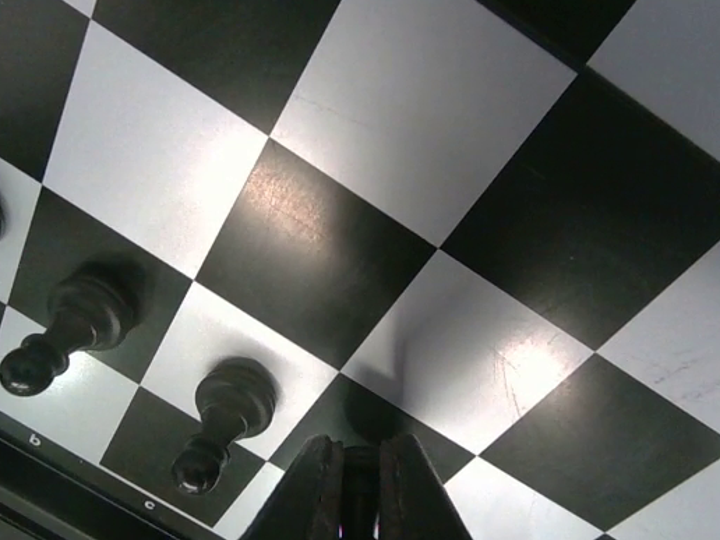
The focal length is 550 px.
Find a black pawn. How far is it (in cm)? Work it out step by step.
Position in the image: (236, 396)
Edges: (173, 472), (265, 369)
Size in the image = √((265 - 173)² + (472 - 369)²) = 138 px
Physical size ≈ 2.5 cm
Distance = focal length · physical size / size in the image = 550 · 2.5 / 138 = 10.0 cm
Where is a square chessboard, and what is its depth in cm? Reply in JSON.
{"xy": [475, 184], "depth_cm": 8.1}
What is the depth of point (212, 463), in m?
0.092
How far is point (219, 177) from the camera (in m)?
0.089
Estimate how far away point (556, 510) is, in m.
0.108
